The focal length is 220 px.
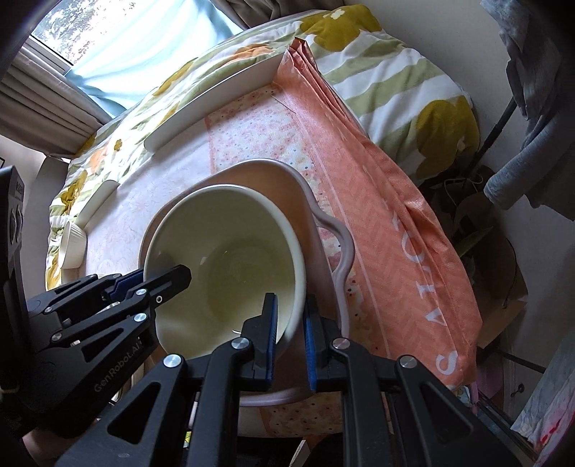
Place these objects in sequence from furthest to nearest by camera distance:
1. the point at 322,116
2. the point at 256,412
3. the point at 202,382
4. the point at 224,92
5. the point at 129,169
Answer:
the point at 129,169
the point at 224,92
the point at 322,116
the point at 256,412
the point at 202,382

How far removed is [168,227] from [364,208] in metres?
0.146

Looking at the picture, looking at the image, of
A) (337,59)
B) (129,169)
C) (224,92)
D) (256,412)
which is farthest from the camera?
(129,169)

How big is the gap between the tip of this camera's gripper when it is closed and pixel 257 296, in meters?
0.030

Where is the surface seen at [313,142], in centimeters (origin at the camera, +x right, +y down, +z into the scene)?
(2.4, -9.8, 19.5)

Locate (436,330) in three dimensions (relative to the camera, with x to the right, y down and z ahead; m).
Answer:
(0.107, 0.062, 0.124)

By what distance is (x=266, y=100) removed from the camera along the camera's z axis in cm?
23.3

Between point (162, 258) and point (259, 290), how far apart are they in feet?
0.238

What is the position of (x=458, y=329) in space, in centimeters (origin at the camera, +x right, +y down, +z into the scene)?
(11.6, 5.8, 11.0)

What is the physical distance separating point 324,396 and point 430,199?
2.036ft

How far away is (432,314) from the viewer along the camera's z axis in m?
0.128

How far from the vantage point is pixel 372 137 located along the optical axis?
1.211 feet

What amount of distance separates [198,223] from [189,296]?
0.177 feet

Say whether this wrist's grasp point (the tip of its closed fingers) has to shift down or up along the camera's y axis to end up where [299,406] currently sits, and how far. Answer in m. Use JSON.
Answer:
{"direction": "down", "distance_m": 0.093}

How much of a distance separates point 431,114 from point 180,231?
0.479 metres

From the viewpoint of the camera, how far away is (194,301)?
0.150 metres

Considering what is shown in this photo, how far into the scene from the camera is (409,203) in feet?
0.408

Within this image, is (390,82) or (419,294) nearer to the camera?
(419,294)

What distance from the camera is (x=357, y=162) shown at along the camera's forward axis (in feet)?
0.571

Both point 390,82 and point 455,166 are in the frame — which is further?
point 455,166

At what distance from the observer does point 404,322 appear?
0.136 metres

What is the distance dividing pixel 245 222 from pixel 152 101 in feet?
3.554

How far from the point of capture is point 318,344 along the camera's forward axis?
7.6cm

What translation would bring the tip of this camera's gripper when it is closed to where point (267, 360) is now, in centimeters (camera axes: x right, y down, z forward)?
(-0.9, 0.5, -5.8)

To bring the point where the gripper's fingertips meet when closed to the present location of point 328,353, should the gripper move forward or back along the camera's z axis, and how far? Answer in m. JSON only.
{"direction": "back", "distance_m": 0.056}

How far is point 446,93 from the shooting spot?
0.301 meters

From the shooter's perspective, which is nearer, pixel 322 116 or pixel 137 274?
pixel 137 274
